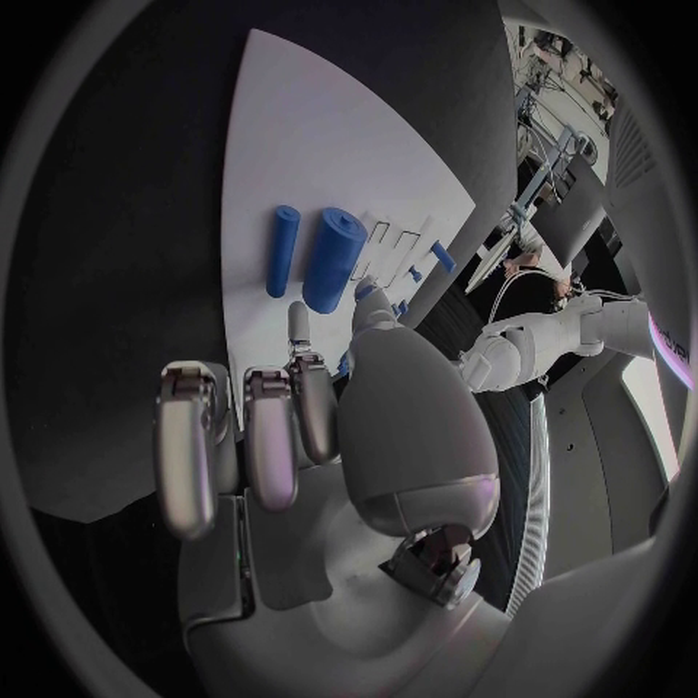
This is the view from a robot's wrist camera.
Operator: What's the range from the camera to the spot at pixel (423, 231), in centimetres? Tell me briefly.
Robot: About 21.6 centimeters.
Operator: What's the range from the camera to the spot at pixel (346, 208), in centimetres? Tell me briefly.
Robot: About 12.8 centimeters.
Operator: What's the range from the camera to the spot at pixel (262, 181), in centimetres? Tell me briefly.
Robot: About 8.0 centimeters.
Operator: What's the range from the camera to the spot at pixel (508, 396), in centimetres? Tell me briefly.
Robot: About 156.4 centimeters.
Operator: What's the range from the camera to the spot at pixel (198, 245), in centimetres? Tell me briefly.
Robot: About 8.4 centimeters.
